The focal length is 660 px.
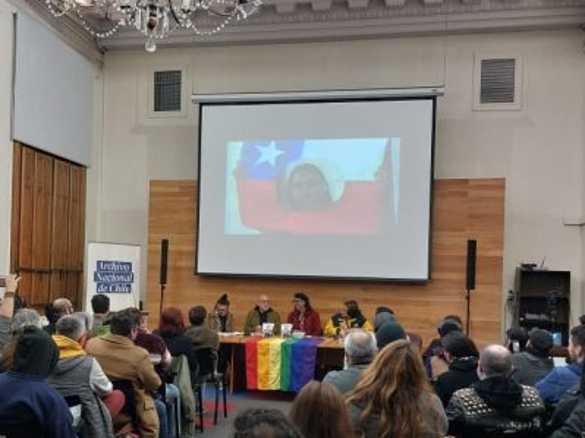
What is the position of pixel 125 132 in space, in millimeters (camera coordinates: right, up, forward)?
(-2827, 1457, 11018)

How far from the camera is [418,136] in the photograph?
31.3 ft

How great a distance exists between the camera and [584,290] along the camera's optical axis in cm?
947

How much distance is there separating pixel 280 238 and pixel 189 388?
469 cm

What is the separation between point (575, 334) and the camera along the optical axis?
4.16m

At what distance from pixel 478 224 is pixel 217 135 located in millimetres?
4071

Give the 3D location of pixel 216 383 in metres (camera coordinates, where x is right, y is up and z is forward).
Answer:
(-0.76, -1.64, 6.43)

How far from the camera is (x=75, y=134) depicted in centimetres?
1010

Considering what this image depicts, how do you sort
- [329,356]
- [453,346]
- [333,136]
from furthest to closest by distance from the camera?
[333,136]
[329,356]
[453,346]

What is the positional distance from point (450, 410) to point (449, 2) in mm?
8065

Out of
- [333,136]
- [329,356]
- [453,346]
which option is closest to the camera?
[453,346]

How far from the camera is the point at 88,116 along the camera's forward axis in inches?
418

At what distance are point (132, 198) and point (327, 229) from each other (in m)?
3.45

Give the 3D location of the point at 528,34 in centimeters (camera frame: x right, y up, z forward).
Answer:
(341, 267, 1016)

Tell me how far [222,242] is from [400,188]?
2.77 meters

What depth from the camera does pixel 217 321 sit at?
8706 mm

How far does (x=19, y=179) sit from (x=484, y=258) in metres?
6.57

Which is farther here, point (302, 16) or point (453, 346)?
point (302, 16)

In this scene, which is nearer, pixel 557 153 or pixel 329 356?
pixel 329 356

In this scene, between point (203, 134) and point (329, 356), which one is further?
point (203, 134)

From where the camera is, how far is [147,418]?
13.1 ft

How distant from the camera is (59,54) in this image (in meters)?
9.57

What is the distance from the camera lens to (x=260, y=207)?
9922mm
